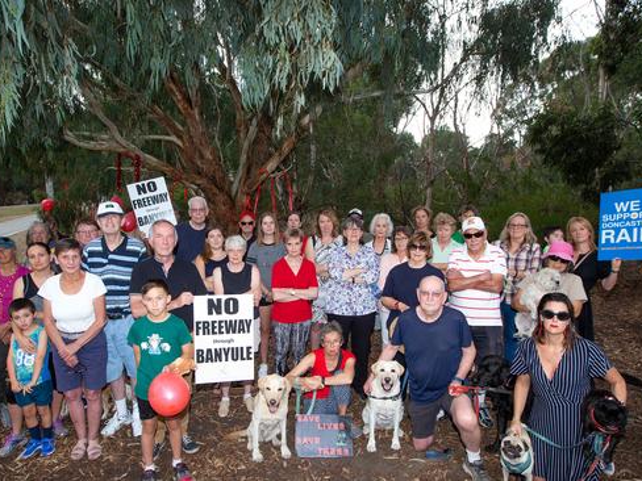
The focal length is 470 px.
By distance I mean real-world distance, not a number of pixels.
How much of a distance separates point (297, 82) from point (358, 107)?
35.8 ft

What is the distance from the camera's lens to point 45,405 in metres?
3.73

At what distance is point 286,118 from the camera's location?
1037 cm

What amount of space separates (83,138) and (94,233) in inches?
238

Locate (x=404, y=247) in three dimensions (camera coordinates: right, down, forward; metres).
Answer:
(0.85, 0.07, 4.81)

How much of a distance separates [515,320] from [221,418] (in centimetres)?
294

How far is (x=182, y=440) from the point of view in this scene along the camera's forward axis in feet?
13.0

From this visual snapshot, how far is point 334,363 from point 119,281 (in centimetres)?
198

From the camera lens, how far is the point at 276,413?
368 centimetres

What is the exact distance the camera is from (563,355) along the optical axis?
2.96 m

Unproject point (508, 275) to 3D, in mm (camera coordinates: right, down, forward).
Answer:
(1854, 346, 4674)

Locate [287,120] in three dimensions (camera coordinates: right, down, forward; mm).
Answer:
(-754, -2682, 10356)

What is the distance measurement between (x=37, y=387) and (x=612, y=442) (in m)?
4.12

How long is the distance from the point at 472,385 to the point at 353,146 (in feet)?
37.9

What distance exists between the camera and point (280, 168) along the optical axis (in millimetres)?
11537

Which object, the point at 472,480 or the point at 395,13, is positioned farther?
the point at 395,13

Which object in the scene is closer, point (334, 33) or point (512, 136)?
point (334, 33)

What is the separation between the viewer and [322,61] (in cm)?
530

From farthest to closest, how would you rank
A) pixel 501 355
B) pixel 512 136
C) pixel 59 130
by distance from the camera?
pixel 512 136 > pixel 59 130 > pixel 501 355

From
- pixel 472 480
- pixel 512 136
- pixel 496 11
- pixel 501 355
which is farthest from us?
pixel 512 136

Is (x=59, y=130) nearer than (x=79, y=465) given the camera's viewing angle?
No

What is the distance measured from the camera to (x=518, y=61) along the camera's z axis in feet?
35.2

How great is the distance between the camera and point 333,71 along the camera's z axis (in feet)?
17.8
